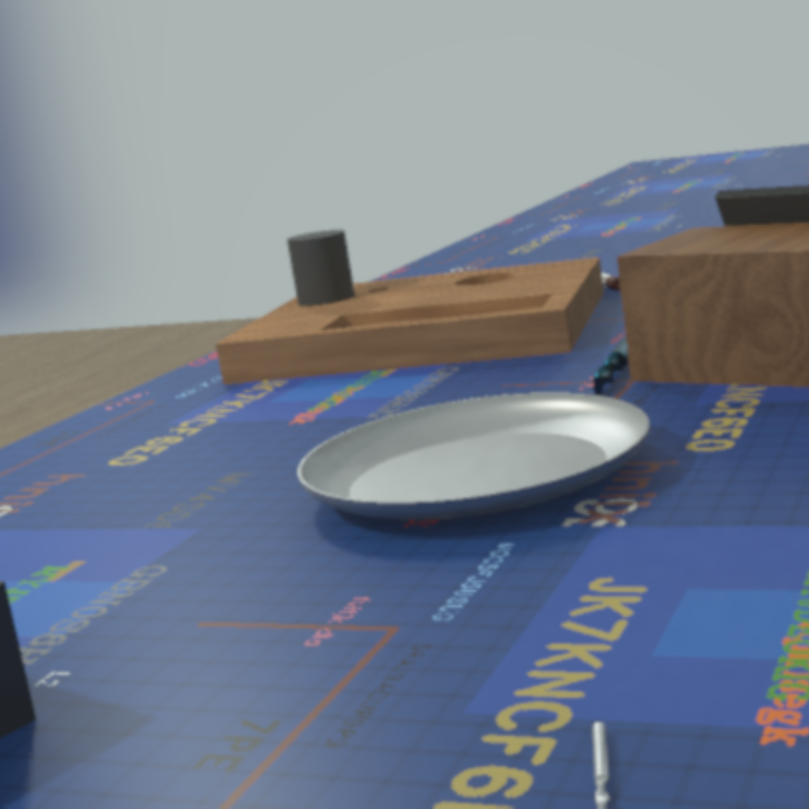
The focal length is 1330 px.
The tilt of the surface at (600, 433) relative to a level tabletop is 21 degrees.
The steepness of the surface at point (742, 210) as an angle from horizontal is 66 degrees.
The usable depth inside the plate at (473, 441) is 1.3 centimetres.
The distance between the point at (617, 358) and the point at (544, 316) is 7.5 centimetres.
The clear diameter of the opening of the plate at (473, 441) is 14.5 centimetres.
